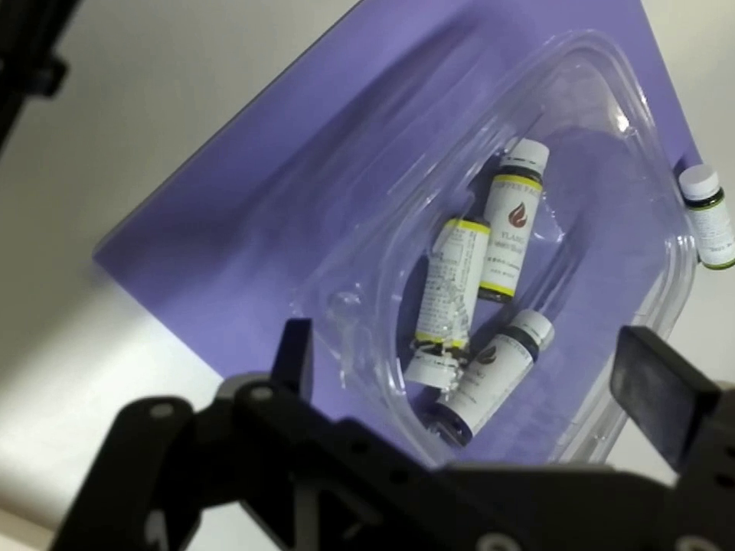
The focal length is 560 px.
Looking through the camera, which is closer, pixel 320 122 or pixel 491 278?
pixel 320 122

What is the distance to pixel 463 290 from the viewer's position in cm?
25.6

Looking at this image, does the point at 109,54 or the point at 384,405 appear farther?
the point at 384,405

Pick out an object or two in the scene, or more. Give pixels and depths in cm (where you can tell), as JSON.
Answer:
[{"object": "clear container", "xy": [681, 252]}, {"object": "purple sheet", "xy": [213, 252], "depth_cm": 21.6}]

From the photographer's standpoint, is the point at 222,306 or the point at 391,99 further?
the point at 391,99

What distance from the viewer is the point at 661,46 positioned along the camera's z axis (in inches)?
14.50

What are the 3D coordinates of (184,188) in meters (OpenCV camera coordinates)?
(-0.068, -0.032, 0.208)

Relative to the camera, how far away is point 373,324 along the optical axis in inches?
10.07

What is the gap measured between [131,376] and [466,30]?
22.0 centimetres

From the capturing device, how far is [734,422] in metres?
0.108

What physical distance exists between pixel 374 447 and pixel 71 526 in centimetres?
4.6

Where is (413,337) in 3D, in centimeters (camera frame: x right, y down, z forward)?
(2.2, 2.9, 26.6)

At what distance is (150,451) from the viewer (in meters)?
0.095

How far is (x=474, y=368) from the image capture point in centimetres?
27.9

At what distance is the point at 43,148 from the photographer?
181 mm

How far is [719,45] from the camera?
409mm

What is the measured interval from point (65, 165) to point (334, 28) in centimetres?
12.1

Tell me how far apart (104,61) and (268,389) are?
13.9 centimetres
